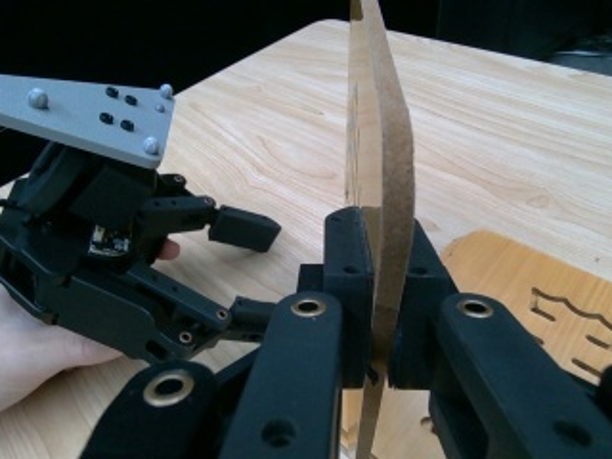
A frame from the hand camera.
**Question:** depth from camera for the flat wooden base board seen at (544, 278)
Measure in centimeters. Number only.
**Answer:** 21.1

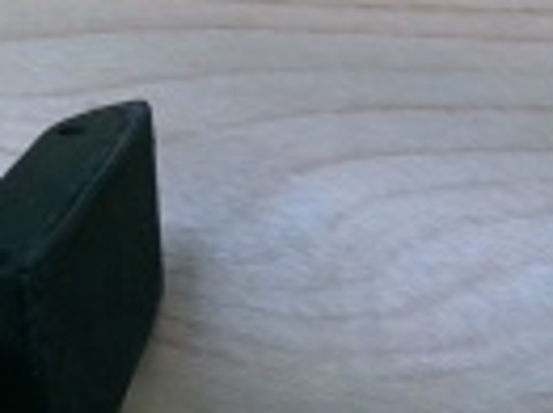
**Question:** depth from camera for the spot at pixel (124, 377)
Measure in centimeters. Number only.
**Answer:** 8.7

